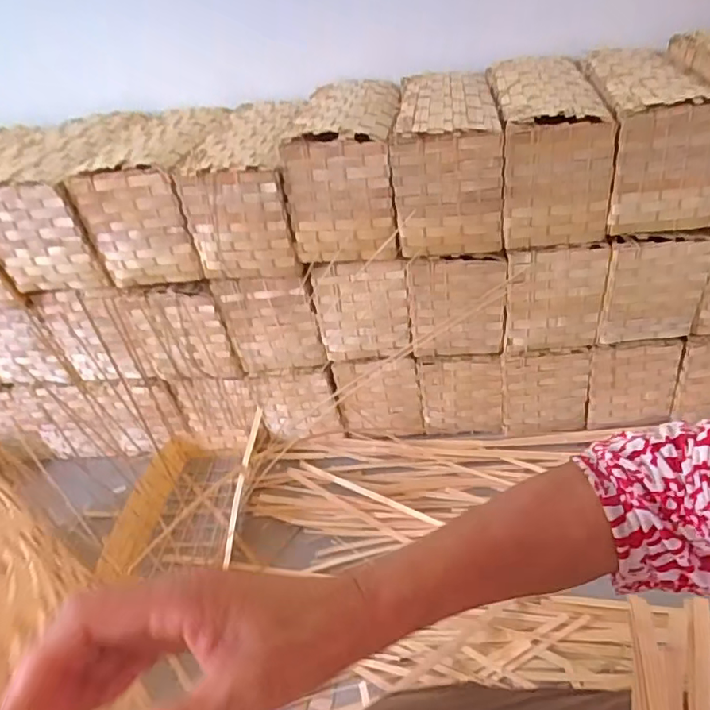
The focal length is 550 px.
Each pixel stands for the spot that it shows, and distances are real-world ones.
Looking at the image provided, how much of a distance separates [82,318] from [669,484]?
47.22 inches

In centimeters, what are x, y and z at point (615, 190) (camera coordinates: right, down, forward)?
(43.0, -26.8, 89.0)

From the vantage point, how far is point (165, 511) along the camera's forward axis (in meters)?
1.225

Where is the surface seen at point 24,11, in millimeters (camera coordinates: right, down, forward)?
(-721, -752, 1414)

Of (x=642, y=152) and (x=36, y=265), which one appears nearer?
(x=642, y=152)

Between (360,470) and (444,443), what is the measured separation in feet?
0.642

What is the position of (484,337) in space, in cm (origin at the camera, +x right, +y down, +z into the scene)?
(26.7, -3.4, 110.1)

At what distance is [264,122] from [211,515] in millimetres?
829

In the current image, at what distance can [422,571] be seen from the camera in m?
0.269

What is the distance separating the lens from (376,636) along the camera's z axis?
25.1cm

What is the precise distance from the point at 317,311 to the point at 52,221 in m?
0.497

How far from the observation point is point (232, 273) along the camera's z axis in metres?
1.114

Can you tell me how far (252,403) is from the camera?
1.279m

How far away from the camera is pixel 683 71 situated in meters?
0.951

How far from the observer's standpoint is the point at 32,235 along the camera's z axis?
3.704ft

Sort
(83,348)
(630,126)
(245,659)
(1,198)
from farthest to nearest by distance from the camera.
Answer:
(83,348), (1,198), (630,126), (245,659)

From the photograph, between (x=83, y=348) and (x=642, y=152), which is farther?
(x=83, y=348)

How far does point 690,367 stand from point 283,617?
1.080m

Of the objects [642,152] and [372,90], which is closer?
[642,152]

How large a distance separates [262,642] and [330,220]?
2.866 feet

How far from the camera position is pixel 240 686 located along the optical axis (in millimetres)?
220

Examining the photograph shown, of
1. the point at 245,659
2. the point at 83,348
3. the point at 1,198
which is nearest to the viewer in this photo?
the point at 245,659

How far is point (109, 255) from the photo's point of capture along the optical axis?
3.723ft
